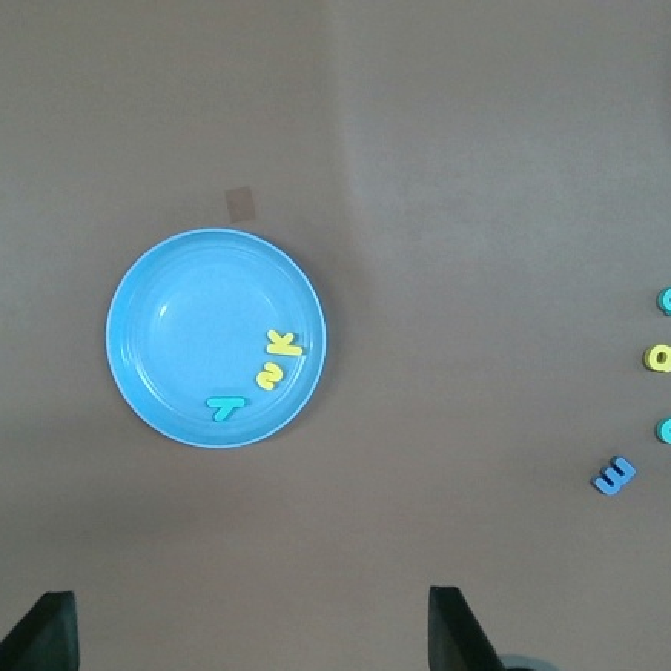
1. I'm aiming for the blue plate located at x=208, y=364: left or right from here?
Left
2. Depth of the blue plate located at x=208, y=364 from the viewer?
55.7 centimetres
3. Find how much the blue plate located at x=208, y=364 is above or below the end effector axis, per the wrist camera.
Up 3.7 centimetres
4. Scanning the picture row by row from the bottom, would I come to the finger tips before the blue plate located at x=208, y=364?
Yes
